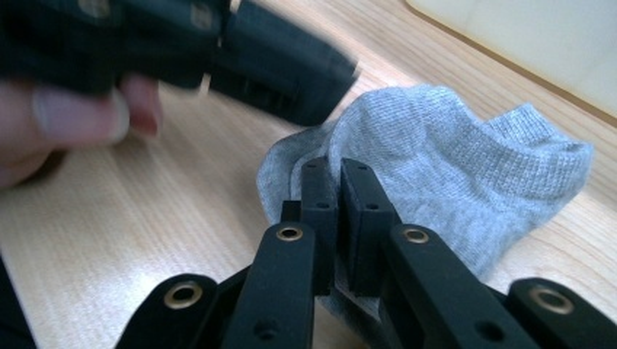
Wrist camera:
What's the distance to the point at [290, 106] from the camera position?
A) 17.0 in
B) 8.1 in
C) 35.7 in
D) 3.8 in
D
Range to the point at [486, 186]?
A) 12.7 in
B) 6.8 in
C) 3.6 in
C
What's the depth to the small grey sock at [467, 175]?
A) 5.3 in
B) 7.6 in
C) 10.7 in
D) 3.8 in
D
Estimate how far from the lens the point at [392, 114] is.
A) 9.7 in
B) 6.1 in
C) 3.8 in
C
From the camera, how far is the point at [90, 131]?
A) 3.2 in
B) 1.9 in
A
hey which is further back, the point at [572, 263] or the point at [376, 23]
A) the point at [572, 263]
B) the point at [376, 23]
B
